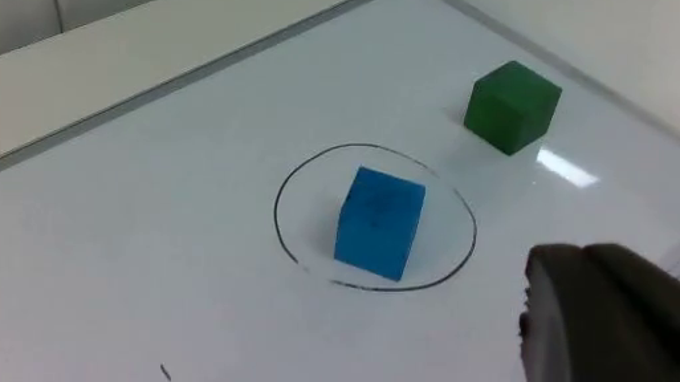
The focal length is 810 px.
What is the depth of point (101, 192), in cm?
61.5
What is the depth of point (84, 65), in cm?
73.8
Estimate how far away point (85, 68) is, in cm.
73.5
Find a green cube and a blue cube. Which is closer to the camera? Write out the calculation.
Green cube: at (510, 106), depth ≈ 63.2 cm
Blue cube: at (378, 222), depth ≈ 53.7 cm
Compare the depths: 53.7 < 63.2
Answer: blue cube
